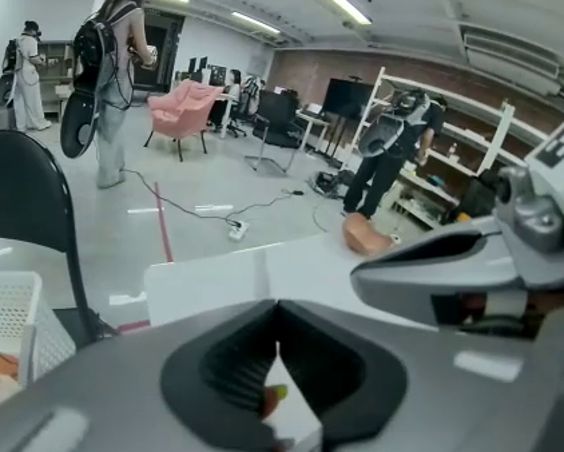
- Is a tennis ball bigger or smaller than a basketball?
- Smaller
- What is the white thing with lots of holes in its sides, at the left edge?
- A plastic basket
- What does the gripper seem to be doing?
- Picking up or handling a small item over a white table
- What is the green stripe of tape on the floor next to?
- The stripe of tape on the floor is red, not green, and it runs near a black cable.
- How far does the camera sit from the brick wall @ <301, 71>?
- Its depth is about 4.52 m.
- Estimate the camera's range to pixel <266, 103>.
- Looks like 2.21 m.
- Depth reading at the pink armchair @ <186, 111>?
- Its depth is about 1.71 m.
